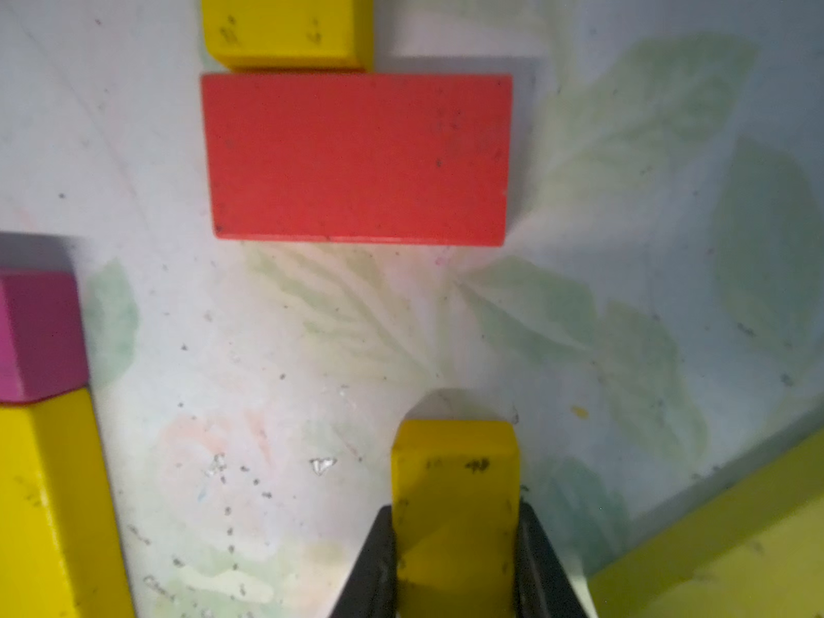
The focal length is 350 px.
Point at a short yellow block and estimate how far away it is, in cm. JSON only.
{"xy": [456, 460], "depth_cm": 7.7}
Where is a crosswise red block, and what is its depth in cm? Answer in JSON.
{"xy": [346, 157], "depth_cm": 6.8}
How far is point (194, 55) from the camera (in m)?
0.08
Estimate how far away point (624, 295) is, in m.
0.08
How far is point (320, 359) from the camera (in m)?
0.09
